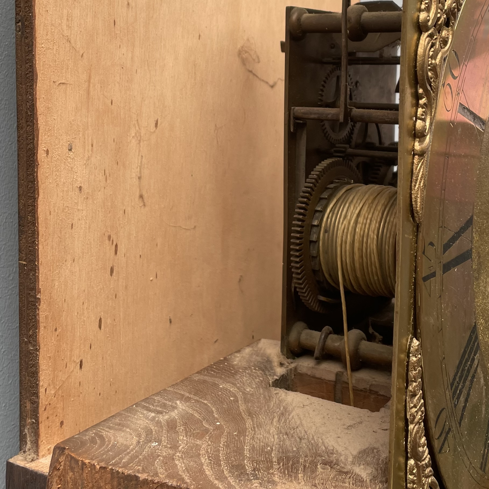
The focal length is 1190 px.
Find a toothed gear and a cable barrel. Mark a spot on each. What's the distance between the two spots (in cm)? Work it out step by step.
Toothed gear: at (310, 223), depth ≈ 59.1 cm
Cable barrel: at (360, 240), depth ≈ 57.5 cm
Offset in the image plane ≈ 2.5 cm
Depth offset = 59.1 − 57.5 = 1.6 cm
Distance = √(offset in the image plane² + depth offset²) = √(2.5² + 1.6²) = 3.0 cm
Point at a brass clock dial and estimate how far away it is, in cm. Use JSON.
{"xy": [486, 236], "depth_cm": 53.0}
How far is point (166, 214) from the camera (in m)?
0.601
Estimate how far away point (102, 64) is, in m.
0.553
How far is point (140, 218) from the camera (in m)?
0.583
